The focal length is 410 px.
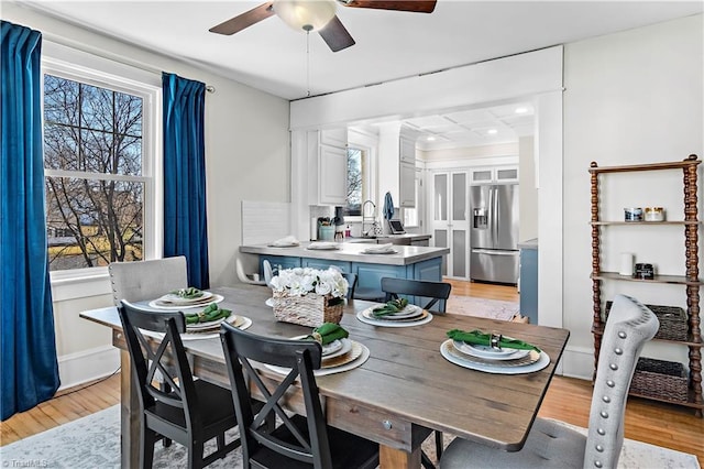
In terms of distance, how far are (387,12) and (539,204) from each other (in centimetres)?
188

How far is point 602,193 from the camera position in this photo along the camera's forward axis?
3.03 metres

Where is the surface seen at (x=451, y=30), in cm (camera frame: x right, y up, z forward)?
(72, 148, 294)

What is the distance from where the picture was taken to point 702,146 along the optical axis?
271 cm

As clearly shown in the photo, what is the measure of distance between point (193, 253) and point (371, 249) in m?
1.57

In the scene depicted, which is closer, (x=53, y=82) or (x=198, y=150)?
(x=53, y=82)

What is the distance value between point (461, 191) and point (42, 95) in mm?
6642

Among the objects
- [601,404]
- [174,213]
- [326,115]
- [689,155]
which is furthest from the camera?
[326,115]

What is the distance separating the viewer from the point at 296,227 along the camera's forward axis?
480 centimetres

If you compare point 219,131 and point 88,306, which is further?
point 219,131

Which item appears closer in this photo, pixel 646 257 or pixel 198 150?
pixel 646 257

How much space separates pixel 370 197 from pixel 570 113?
3.75 meters

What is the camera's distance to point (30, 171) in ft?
8.45

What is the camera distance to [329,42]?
7.65 feet

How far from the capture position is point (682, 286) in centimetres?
278

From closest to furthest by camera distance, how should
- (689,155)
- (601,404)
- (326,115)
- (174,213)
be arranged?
1. (601,404)
2. (689,155)
3. (174,213)
4. (326,115)

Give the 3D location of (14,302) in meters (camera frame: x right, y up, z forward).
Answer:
(-2.10, -0.42, 2.52)

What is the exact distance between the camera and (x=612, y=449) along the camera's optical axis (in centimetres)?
109

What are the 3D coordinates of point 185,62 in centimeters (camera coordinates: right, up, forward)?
(-148, 152, 359)

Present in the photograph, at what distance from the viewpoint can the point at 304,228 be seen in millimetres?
4883

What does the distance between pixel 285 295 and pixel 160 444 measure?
1.22 metres

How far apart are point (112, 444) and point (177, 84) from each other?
2.73 m

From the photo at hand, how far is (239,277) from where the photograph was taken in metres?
4.13
